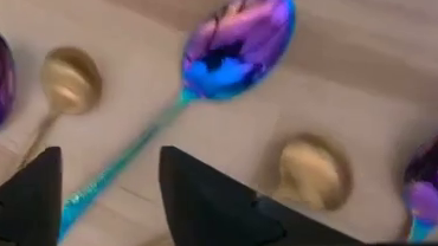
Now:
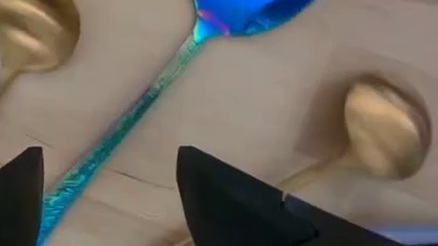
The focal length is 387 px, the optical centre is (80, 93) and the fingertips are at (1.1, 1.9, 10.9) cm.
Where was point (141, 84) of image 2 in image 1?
[142, 127]
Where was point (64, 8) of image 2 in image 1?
[92, 75]
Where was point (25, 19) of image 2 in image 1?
[67, 80]
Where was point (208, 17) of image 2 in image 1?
[190, 85]
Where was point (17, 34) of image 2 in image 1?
[61, 89]
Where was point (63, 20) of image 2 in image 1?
[91, 82]
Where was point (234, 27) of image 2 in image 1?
[207, 94]
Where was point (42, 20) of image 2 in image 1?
[77, 81]
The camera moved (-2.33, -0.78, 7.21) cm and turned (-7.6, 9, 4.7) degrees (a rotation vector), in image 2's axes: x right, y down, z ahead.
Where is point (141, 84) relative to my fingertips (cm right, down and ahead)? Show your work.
Same point in image 1: (142, 127)
Lens distortion: small
Corrected for the turn = (142, 127) rotated by (7.6, -9, -4.7) degrees = (81, 73)
Shift in x = 81 - 141 = -60 px
Pixels from centre = 81 - 80 = 1 px
Depth = (focal length * move right - pixels from centre * move ahead) / shift = (387 * (-2.33) - 1 * 7.21) / (-60) = (-901.71 - 7.21) / (-60) = -908.92 / (-60) = 15.1 cm
Right of the camera = (x - centre x) * depth / focal length = (141 - 80) * 15.1 / 387 = 2.4 cm
Down from the camera = (y - centre y) * depth / focal length = (84 - 93) * 15.1 / 387 = -0.4 cm
From the fingertips = (right, down, depth) - fingertips = (2.4, -0.4, 15.1) - (1.1, 1.9, 10.9) = (1.3, -2.3, 4.2) cm
Between the fingers? no
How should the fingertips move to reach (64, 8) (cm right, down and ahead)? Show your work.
Same point in image 1: (92, 75)
Lens distortion: small
Corrected for the turn = (92, 75) rotated by (7.6, -9, -4.7) degrees = (27, 24)
Shift in x = 27 - 64 = -37 px
Pixels from centre = 27 - 80 = -53 px
Depth = (focal length * move right - pixels from centre * move ahead) / shift = (387 * (-2.33) - (-53) * 7.21) / (-37) = (-901.71 - (-382.13)) / (-37) = -519.58 / (-37) = 14.0 cm
Right of the camera = (x - centre x) * depth / focal length = (64 - 80) * 14.0 / 387 = -0.6 cm
Down from the camera = (y - centre y) * depth / focal length = (8 - 93) * 14.0 / 387 = -3.1 cm
From the fingertips = (right, down, depth) - fingertips = (-0.6, -3.1, 14.0) - (1.1, 1.9, 10.9) = (-1.7, -5.0, 3.1) cm
Between the fingers? no
